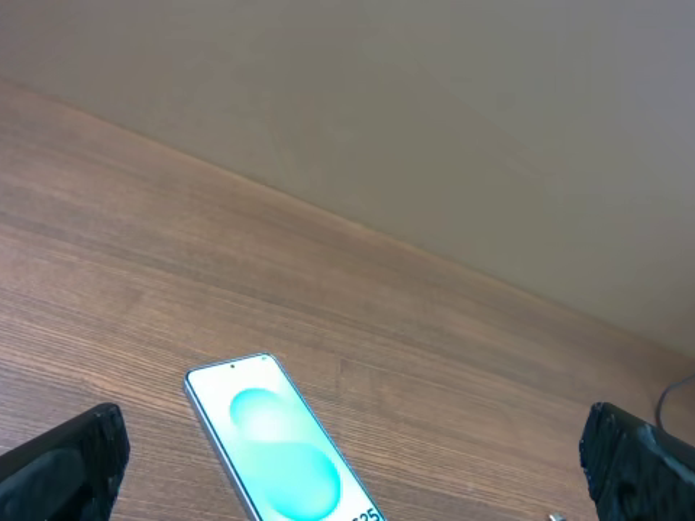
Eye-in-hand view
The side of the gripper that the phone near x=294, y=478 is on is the left.
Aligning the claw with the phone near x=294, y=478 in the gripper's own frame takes 4 centimetres left and 16 centimetres down.
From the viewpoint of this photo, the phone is 27 centimetres away.
